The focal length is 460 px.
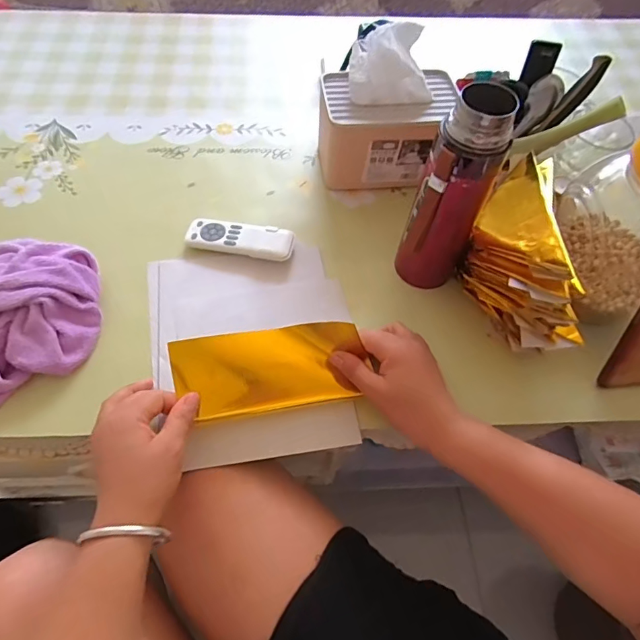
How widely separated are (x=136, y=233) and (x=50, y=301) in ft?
0.467

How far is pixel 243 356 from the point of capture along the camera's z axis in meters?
0.441

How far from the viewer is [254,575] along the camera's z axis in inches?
15.24

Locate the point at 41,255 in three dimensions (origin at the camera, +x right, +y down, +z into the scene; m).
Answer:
(-0.297, -0.069, 0.480)

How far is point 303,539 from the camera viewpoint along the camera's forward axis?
0.407 metres

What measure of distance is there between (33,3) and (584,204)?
1.372 m

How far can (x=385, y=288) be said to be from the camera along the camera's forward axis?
1.748 feet

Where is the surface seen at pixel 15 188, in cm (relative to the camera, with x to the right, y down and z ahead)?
(-39.4, -17.0, 58.1)

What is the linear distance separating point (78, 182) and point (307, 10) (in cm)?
87.0

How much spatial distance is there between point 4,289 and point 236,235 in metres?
0.245

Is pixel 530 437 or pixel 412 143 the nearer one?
pixel 530 437

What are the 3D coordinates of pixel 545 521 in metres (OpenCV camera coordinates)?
(0.172, 0.155, 0.355)

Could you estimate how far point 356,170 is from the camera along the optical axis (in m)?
0.587

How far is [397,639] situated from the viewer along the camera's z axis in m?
0.380

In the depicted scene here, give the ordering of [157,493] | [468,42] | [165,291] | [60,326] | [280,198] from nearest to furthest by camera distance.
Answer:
1. [157,493]
2. [60,326]
3. [165,291]
4. [280,198]
5. [468,42]

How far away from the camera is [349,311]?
516 millimetres

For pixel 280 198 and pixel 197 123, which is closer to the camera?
pixel 280 198

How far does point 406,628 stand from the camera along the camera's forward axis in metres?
0.385

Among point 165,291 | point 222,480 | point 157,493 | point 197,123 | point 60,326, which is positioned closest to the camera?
point 157,493

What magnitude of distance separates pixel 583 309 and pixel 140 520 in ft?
1.554

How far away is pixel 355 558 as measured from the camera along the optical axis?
41.4 centimetres

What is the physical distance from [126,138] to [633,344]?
669 millimetres

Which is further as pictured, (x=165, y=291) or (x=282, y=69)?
(x=282, y=69)
